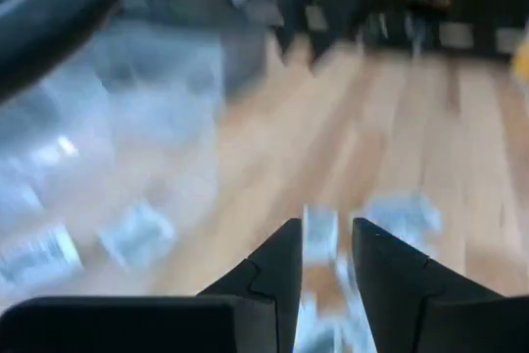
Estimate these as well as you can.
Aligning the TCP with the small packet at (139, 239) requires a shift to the left.
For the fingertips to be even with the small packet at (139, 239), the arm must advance 12.3 centimeters.
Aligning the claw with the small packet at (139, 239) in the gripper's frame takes 13.8 centimeters left and 7.6 centimeters down.
